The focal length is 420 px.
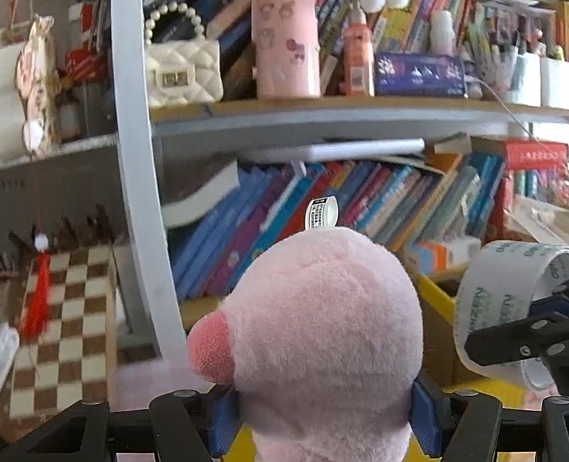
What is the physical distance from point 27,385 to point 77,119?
1.209 feet

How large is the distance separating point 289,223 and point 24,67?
447mm

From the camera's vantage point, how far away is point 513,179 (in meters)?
0.798

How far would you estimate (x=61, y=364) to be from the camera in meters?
0.419

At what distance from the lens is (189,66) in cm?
50.8

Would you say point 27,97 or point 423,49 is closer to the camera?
point 27,97

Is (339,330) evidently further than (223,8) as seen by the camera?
No

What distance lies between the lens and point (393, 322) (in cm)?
11.6

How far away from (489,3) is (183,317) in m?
0.773

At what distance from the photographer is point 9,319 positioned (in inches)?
18.30

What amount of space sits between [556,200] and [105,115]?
2.841 feet

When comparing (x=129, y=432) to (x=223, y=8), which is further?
(x=223, y=8)

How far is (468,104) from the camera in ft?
2.042

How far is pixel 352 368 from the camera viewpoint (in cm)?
11.3

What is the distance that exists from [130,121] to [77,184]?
33.8 cm

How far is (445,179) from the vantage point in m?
0.715

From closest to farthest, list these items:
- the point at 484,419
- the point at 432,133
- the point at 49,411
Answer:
the point at 484,419, the point at 49,411, the point at 432,133

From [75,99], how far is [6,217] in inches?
13.36

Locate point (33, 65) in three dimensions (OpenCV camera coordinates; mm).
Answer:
(-304, -204, 418)

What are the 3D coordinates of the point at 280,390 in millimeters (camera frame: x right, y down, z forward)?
(-2, 45, 114)

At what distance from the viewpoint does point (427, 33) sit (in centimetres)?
64.3

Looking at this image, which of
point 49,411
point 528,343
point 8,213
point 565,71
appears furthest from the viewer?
point 8,213

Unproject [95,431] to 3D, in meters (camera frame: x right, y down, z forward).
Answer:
(-0.042, 0.041, 0.077)
